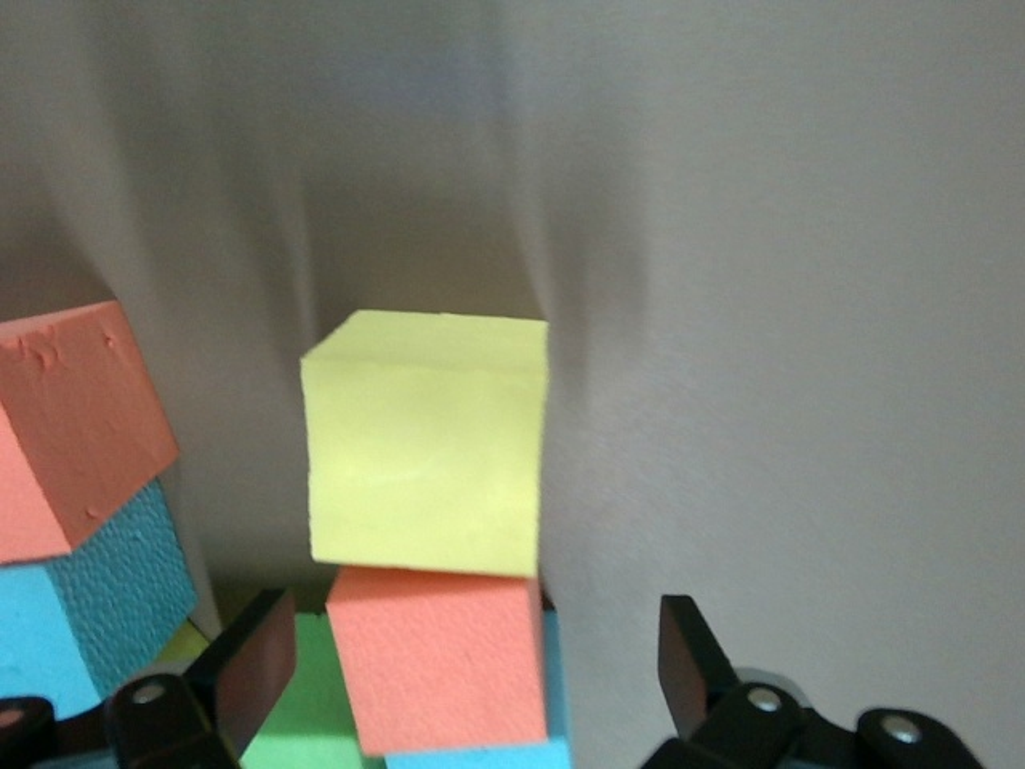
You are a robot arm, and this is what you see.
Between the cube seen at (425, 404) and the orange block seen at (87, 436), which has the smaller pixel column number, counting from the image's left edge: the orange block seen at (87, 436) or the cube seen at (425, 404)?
the orange block

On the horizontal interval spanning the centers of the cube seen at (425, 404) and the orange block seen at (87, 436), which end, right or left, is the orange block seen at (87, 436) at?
left

